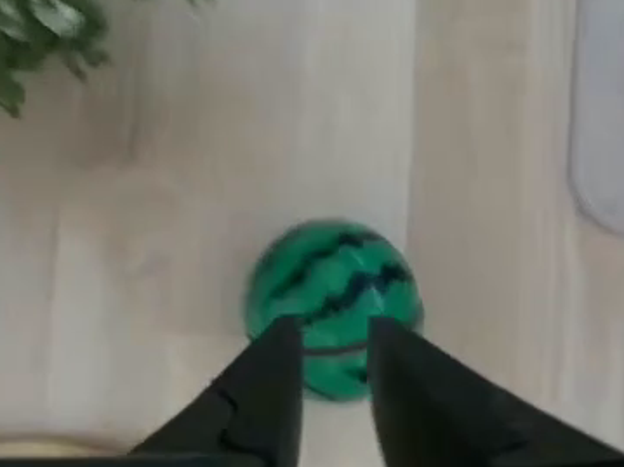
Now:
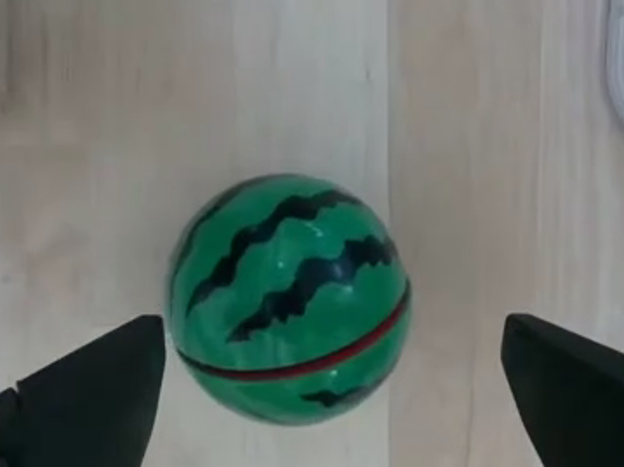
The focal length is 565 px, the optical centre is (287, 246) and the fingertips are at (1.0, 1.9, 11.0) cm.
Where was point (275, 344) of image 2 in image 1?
[327, 331]
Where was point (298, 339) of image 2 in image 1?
[344, 329]
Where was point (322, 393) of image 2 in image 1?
[358, 370]
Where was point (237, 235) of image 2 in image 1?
[305, 254]
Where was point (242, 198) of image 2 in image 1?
[308, 231]
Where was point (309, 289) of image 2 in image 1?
[355, 295]
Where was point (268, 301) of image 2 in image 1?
[327, 300]
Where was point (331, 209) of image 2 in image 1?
[371, 242]
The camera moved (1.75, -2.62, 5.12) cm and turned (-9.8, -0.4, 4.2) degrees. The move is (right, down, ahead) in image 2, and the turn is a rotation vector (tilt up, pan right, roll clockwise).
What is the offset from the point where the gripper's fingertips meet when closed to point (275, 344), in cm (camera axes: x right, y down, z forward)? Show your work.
In image 1: (327, 331)
Lens distortion: small
Without the rotation = (327, 331) rotated by (9.8, 0.4, -4.2) degrees = (333, 231)
Parallax in y = 231 − 344 = -113 px
Pixels from centre = 231 − 246 = -15 px
Depth = (focal length × move down − pixels from centre × move ahead) / parallax = (565 × (-2.62) − (-15) × 5.12) / (-113) = (-1480.3 − (-76.8)) / (-113) = -1403.5 / (-113) = 12.4 cm
Right of the camera = (x − centre x) × depth / focal length = (275 − 287) × 12.4 / 565 = -0.3 cm
Down from the camera = (y − centre y) × depth / focal length = (344 − 246) × 12.4 / 565 = 2.2 cm
Offset = (right, down, depth) − fingertips = (-0.3, 2.2, 12.4) − (1.0, 1.9, 11.0) = (-1.3, 0.3, 1.4) cm
Would closing now pinch that exact spot? maybe
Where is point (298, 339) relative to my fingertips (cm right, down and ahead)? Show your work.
In image 1: (344, 329)
Lens distortion: small
Without the rotation = (344, 329) rotated by (9.8, 0.4, -4.2) degrees = (350, 227)
Parallax in y = 227 − 339 = -112 px
Pixels from centre = 227 − 246 = -19 px
Depth = (focal length × move down − pixels from centre × move ahead) / parallax = (565 × (-2.62) − (-19) × 5.12) / (-112) = (-1480.3 − (-97.28)) / (-112) = -1383.02 / (-112) = 12.3 cm
Right of the camera = (x − centre x) × depth / focal length = (298 − 287) × 12.3 / 565 = 0.2 cm
Down from the camera = (y − centre y) × depth / focal length = (339 − 246) × 12.3 / 565 = 2.0 cm
Offset = (right, down, depth) − fingertips = (0.2, 2.0, 12.3) − (1.0, 1.9, 11.0) = (-0.8, 0.1, 1.3) cm
Would closing now pinch that exact spot? maybe
